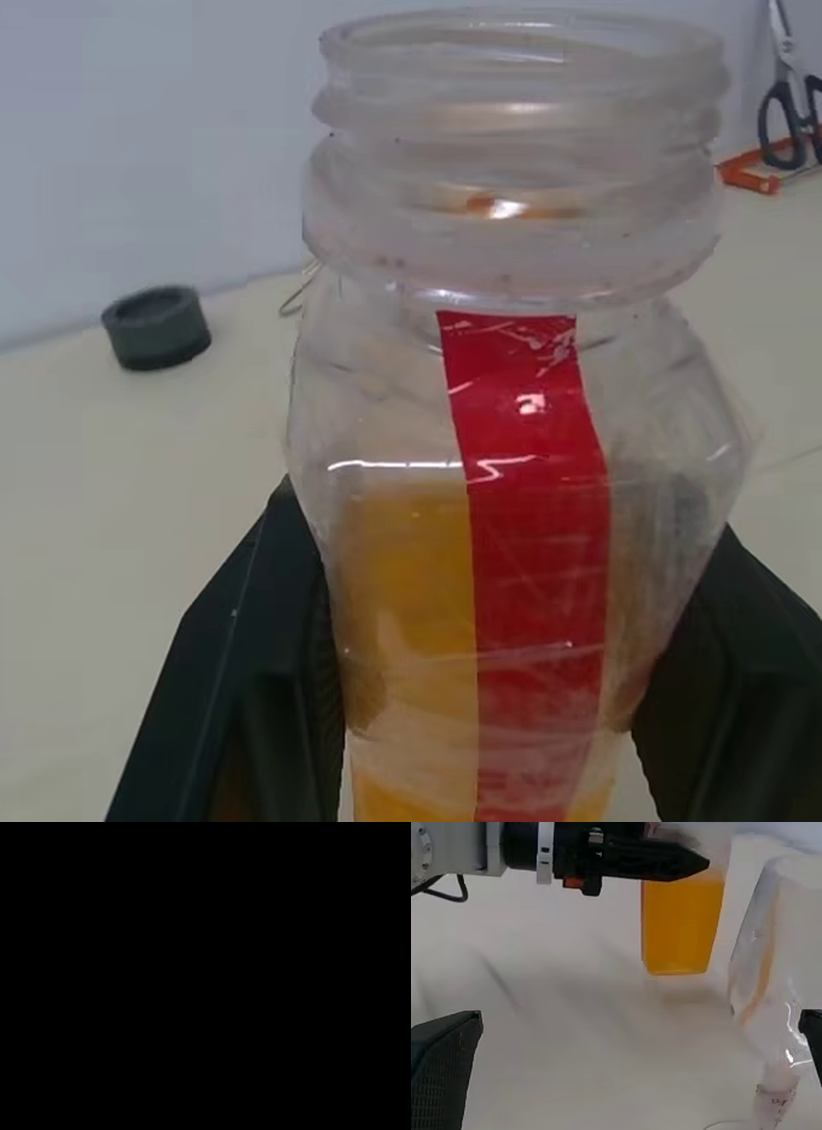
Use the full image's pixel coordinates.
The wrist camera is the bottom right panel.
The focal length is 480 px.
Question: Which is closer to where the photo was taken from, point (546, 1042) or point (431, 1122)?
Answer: point (431, 1122)

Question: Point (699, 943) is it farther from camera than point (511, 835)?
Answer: Yes.

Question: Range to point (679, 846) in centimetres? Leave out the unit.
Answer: 35.6

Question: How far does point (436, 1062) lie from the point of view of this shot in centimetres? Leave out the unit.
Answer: 7.6

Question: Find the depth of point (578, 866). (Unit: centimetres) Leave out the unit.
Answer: 34.7

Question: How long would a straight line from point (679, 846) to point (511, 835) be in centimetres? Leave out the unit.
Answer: 12.3

